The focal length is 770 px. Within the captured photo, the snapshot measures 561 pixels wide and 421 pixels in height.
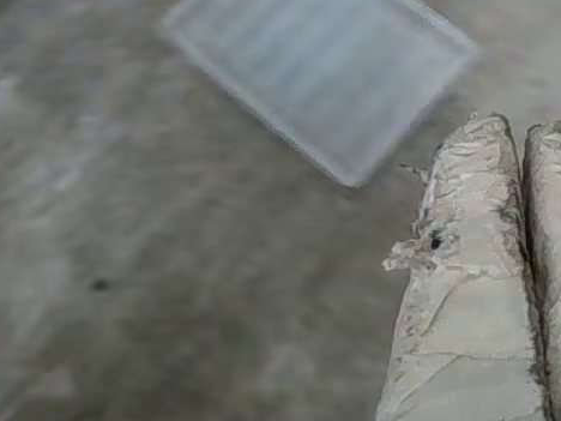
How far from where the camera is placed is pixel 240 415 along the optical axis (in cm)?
67.4

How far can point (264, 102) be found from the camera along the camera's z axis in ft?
2.463

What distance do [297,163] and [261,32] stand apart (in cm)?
14.4

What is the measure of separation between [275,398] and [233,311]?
86 millimetres

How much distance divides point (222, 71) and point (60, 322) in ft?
0.893

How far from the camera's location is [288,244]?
0.705 meters

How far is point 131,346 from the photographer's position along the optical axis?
0.720 metres

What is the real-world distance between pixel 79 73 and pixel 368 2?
294 mm

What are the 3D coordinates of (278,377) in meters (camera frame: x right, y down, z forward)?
(0.001, 0.142, 0.674)

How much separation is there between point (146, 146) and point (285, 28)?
17.5 centimetres

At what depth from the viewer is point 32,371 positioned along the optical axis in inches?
29.11

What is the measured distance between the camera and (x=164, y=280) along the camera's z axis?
72.8 cm

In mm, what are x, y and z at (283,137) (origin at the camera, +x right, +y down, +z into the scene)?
(5, -68, 736)

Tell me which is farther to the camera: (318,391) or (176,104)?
(176,104)

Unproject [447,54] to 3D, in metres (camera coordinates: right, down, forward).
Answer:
(0.158, -0.148, 0.714)

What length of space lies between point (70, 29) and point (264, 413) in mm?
436

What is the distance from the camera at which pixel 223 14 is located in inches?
31.15

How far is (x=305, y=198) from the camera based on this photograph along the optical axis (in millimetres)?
713

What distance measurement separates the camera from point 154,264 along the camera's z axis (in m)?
0.736
